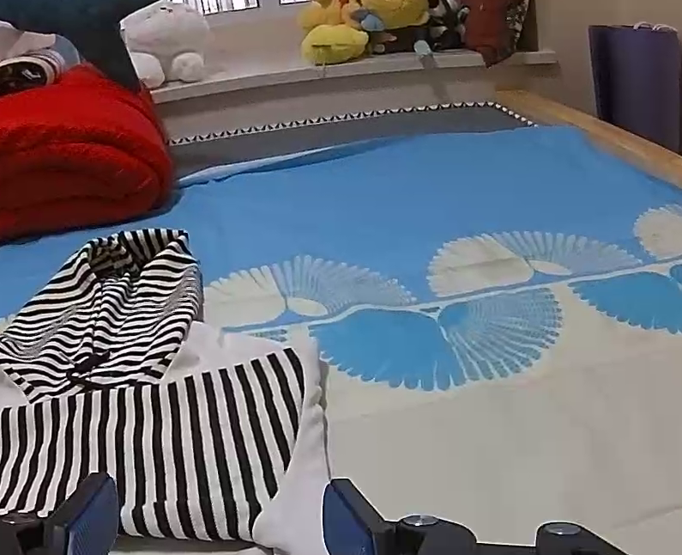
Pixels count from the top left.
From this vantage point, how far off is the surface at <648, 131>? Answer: 135 centimeters
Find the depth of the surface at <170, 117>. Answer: 149 centimeters
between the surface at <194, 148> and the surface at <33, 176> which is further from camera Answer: the surface at <194, 148>
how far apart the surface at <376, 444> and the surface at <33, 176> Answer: 78 centimeters
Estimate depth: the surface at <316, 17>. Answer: 161 centimeters
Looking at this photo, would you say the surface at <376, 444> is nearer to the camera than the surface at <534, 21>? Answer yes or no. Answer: yes
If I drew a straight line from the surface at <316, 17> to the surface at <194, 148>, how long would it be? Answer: 52 centimeters
